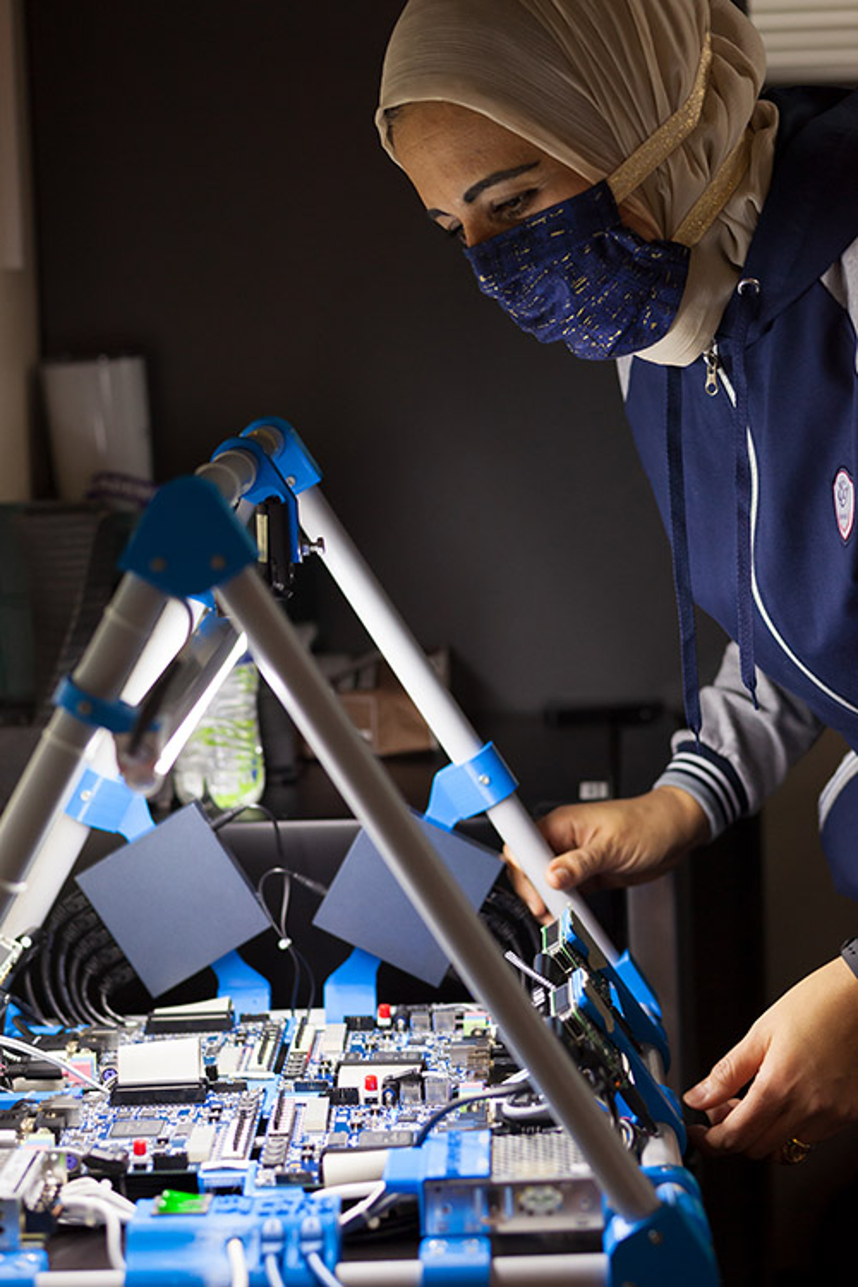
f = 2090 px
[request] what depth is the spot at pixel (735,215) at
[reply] 1.4 m.
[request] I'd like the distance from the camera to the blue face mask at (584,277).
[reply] 1.4 m.
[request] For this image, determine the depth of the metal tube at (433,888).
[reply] 1.1 m.
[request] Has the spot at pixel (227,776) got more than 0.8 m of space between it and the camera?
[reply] Yes.
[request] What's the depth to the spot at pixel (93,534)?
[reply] 1.9 m.
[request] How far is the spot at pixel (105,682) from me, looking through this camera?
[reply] 1.1 m.
